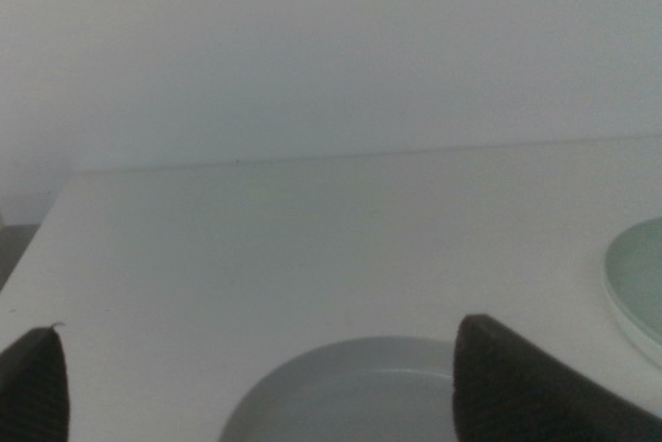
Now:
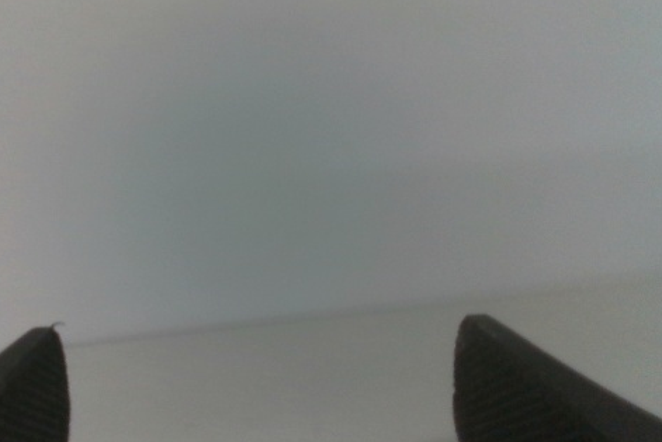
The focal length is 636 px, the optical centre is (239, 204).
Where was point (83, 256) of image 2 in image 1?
[264, 60]
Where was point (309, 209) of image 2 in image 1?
[509, 12]
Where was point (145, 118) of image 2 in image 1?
out of view
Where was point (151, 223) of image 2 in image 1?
[334, 22]
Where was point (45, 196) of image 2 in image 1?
out of view
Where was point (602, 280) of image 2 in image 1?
out of view
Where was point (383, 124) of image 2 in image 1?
out of view
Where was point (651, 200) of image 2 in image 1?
out of view
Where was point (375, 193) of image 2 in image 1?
out of view
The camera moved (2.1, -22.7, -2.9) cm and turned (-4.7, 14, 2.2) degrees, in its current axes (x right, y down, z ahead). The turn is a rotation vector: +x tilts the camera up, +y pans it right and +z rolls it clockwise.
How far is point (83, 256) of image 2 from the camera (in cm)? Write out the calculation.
Match in image 1: (264, 60)
Lens distortion: small
With the camera's turn undone = (264, 60) rotated by (4.7, -14, -2.2) degrees = (99, 2)
Disparity in y = 2 − 256 = -254 px
Pixels from centre = 2 − 204 = -202 px
Depth = (focal length × move down − pixels from centre × move ahead) / disparity = (636 × (-22.7) − (-202) × (-2.9)) / (-254) = (-14437.2 − 585.8) / (-254) = -15023 / (-254) = 59.1 cm
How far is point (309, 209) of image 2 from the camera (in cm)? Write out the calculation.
Match in image 1: (509, 12)
Lens distortion: small
With the camera's turn undone = (509, 12) rotated by (4.7, -14, -2.2) degrees = (337, -38)
Disparity in y = -38 − 209 = -247 px
Pixels from centre = -38 − 204 = -242 px
Depth = (focal length × move down − pixels from centre × move ahead) / disparity = (636 × (-22.7) − (-242) × (-2.9)) / (-247) = (-14437.2 − 701.8) / (-247) = -15139 / (-247) = 61.3 cm
